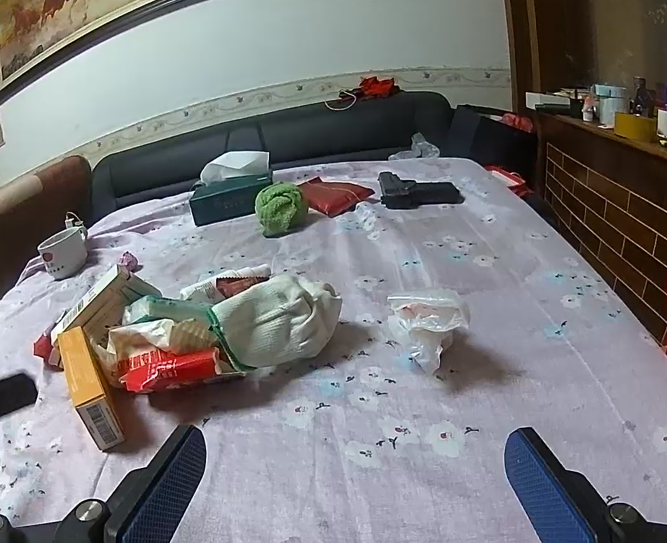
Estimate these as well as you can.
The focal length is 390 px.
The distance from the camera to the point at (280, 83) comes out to 174.1 centimeters.
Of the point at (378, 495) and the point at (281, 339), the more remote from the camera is the point at (281, 339).
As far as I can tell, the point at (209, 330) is 24.8 centimeters from the camera.
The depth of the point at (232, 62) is 170.5 centimeters.
